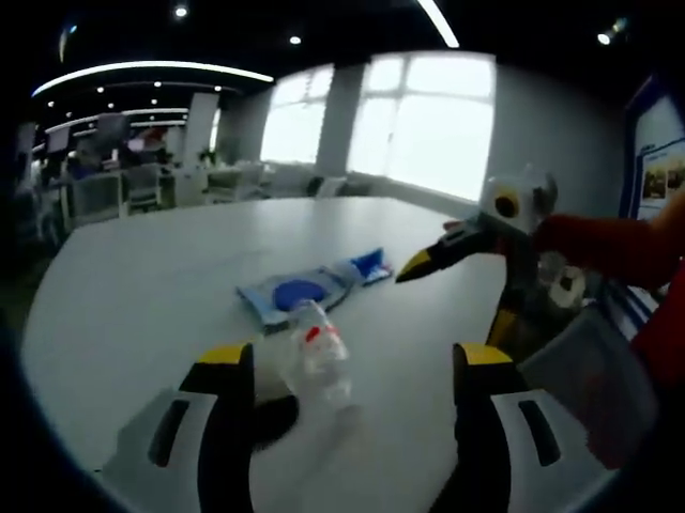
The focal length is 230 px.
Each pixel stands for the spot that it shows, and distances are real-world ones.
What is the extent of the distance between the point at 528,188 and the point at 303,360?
0.332 meters

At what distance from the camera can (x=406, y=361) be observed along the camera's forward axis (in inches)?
11.75

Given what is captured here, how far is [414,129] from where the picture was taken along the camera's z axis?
2.280 metres

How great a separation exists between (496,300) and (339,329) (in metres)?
0.437

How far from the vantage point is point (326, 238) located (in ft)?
2.421

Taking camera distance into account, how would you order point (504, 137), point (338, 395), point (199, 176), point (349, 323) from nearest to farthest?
point (338, 395) → point (349, 323) → point (504, 137) → point (199, 176)

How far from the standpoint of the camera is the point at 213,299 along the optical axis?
0.343 metres

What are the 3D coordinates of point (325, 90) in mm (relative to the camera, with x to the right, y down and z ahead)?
(-407, -2540, 2919)

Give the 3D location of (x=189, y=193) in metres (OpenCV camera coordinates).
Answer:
(-2.126, -0.753, 2.369)

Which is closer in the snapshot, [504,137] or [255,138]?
[504,137]

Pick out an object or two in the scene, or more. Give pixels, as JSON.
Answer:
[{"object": "clear plastic bottle", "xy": [319, 358]}]

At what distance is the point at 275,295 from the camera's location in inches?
14.75

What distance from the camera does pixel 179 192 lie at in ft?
7.348

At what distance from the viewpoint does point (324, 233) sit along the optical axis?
0.791 m

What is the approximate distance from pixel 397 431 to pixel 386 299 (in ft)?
0.934

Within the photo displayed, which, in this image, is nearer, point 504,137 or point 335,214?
point 335,214

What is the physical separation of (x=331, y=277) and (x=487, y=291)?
442mm

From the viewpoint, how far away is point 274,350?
278 mm
